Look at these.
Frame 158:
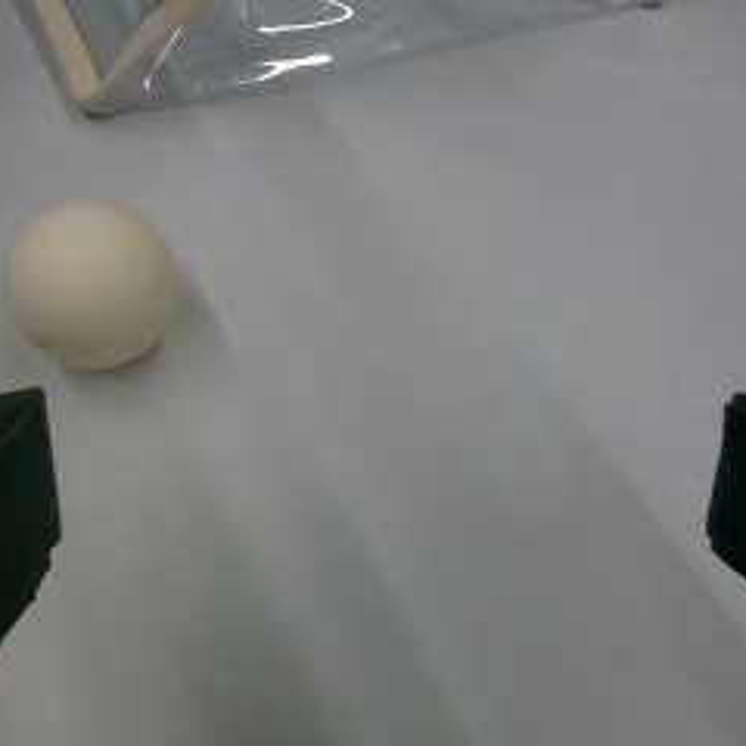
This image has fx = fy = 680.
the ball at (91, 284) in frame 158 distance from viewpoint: 14 centimeters
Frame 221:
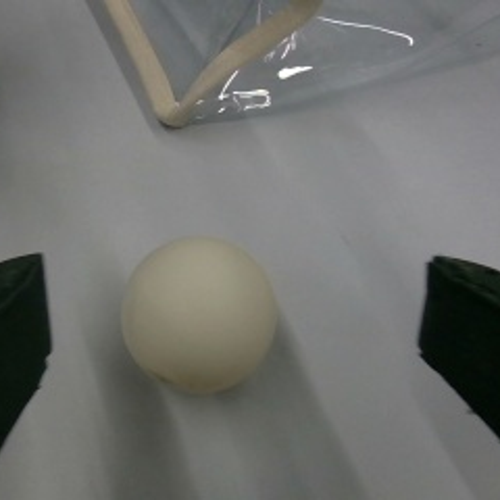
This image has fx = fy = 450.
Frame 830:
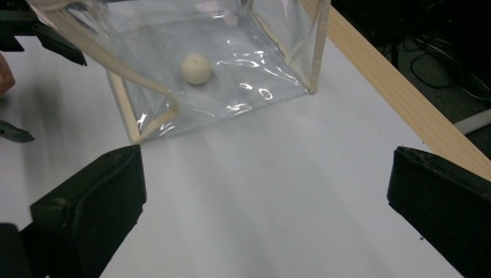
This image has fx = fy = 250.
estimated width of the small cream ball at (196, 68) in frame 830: 4 centimeters
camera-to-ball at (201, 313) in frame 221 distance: 10 centimeters
